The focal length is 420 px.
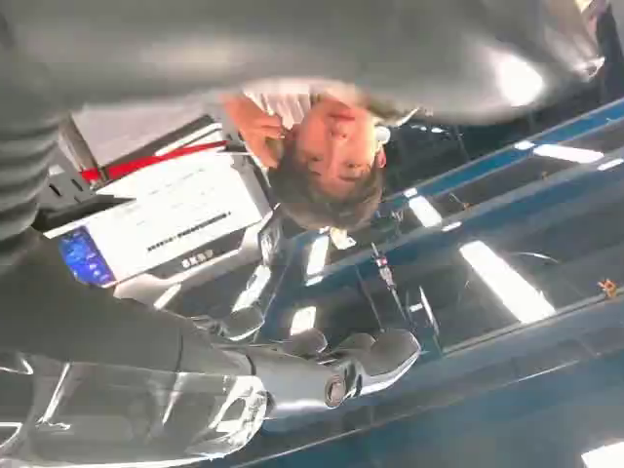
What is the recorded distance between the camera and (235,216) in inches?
256.00

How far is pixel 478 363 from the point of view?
2.581 meters

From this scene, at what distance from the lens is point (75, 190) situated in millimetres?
1383

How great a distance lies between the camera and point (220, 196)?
6515 mm

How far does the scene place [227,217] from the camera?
6.498m
